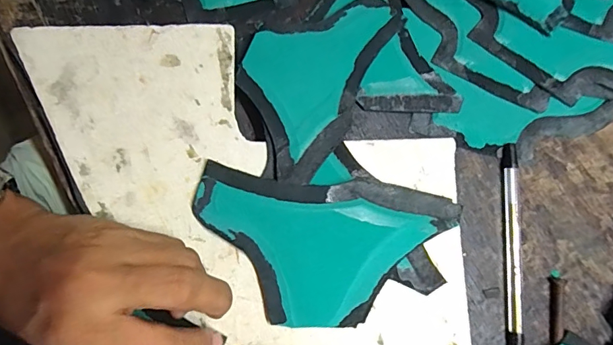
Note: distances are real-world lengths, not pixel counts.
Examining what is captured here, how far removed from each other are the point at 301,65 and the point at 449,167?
0.366ft

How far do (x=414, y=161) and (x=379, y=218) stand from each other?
0.149 ft

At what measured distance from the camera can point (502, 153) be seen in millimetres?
303

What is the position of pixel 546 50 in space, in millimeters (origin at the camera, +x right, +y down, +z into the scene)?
(158, -82, 306)

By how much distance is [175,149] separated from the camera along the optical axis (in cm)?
25.9

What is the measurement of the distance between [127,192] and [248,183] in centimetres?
7.4

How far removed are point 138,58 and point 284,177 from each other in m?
0.12

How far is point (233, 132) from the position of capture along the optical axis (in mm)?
266

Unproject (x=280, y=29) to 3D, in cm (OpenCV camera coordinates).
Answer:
(-1.9, -9.8, 29.3)

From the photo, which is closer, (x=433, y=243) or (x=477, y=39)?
(x=433, y=243)

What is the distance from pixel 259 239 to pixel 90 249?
0.297ft

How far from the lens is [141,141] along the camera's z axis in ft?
0.84

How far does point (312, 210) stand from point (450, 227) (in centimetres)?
8.3

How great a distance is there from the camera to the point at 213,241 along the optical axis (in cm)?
25.4

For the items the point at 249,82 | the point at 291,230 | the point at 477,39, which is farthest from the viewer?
the point at 477,39

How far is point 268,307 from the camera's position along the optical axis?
250mm

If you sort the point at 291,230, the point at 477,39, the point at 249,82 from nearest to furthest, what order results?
the point at 291,230 < the point at 249,82 < the point at 477,39

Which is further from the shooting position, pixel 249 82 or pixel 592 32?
pixel 592 32

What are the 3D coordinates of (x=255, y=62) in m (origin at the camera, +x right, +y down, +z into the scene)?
(-0.034, -0.073, 0.280)

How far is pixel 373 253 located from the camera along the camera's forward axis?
252 millimetres

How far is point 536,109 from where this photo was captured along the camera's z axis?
0.31 metres

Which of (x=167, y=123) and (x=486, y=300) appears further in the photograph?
(x=486, y=300)

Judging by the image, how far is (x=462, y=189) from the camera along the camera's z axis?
29.8 centimetres
